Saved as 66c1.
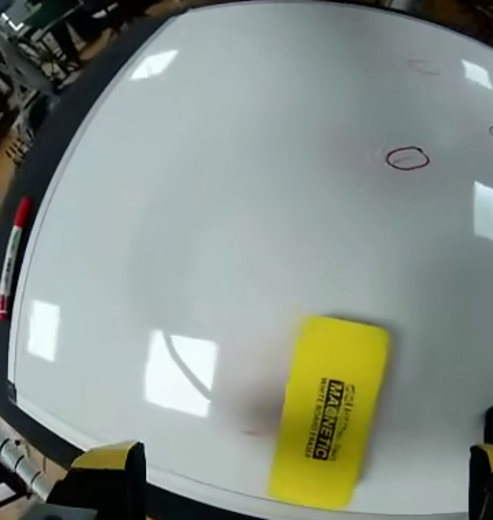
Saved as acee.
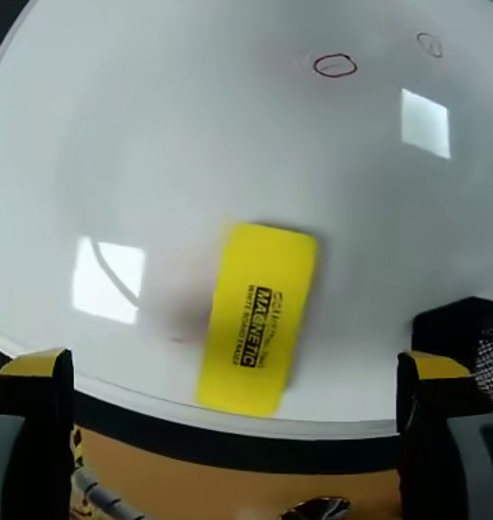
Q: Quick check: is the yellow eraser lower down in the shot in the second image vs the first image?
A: no
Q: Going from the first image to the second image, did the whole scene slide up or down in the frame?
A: up
